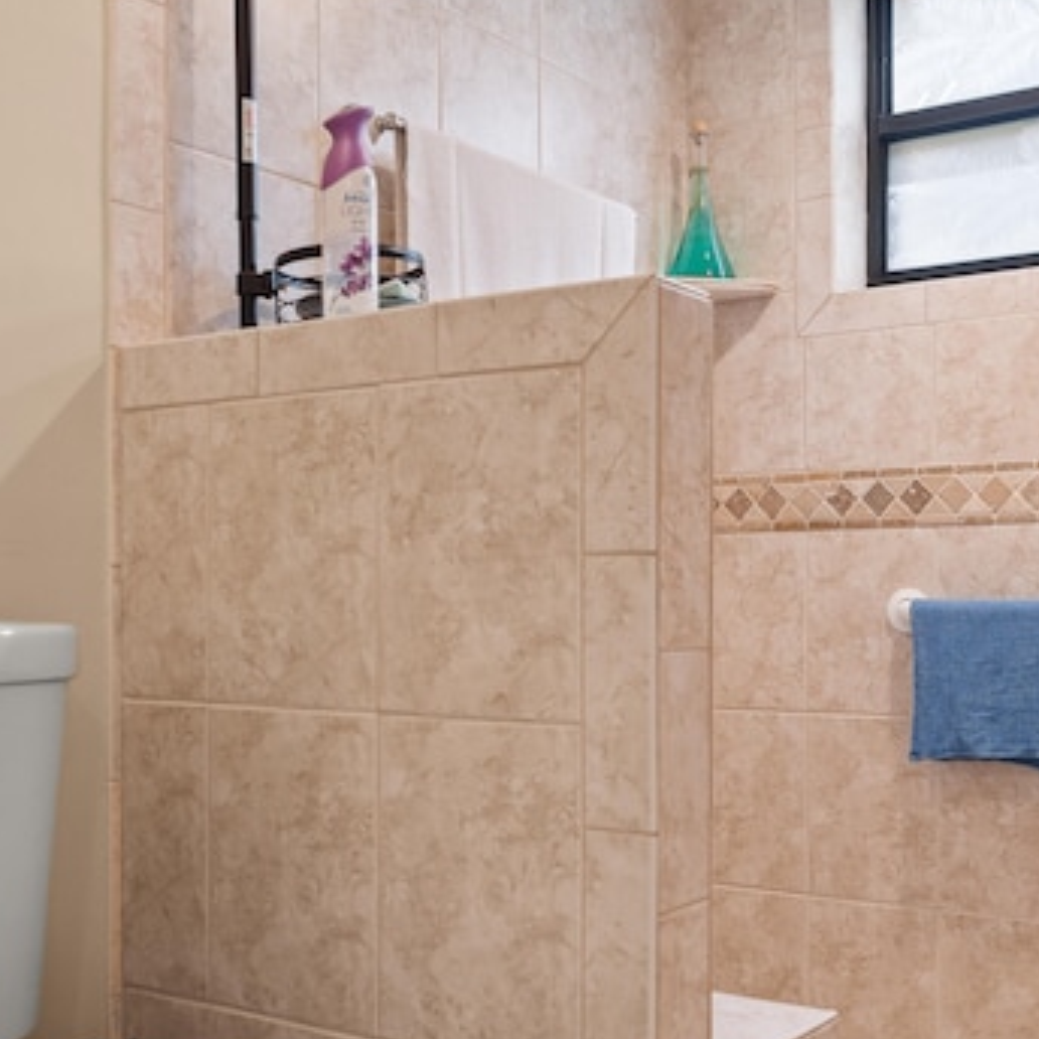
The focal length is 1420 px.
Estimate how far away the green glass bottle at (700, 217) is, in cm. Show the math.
Opposite edges: (692, 126), (720, 281)
Actual span ~ 28.2 cm
Span in pixels = sqrt((720 - 692)**2 + (281 - 126)**2) = 158 px
Distance from the camera = focal length * actual span / span in pixels = 1420 * 28.2 / 158 = 253.4 cm
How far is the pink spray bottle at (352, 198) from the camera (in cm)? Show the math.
Opposite edges: (344, 106), (350, 315)
Actual span ~ 23.9 cm
Span in pixels = sqrt((350 - 344)**2 + (315 - 106)**2) = 209 px
Distance from the camera = focal length * actual span / span in pixels = 1420 * 23.9 / 209 = 162.4 cm
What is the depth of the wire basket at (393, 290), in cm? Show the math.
Opposite edges: (271, 289), (425, 266)
Actual span ~ 18.5 cm
Span in pixels = sqrt((425 - 271)**2 + (289 - 266)**2) = 156 px
Distance from the camera = focal length * actual span / span in pixels = 1420 * 18.5 / 156 = 168.4 cm
